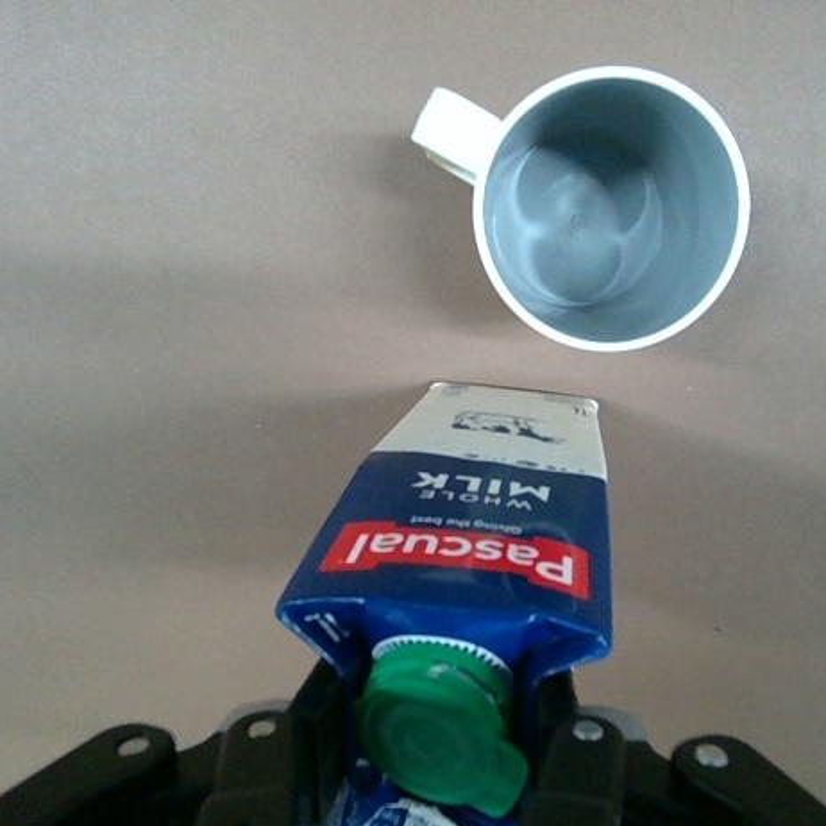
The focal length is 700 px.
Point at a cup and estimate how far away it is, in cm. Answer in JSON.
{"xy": [610, 183], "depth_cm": 28.9}
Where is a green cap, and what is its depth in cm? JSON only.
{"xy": [431, 710], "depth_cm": 12.8}
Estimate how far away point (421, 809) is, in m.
0.140
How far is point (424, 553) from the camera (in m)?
0.150
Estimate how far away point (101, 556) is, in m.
0.347
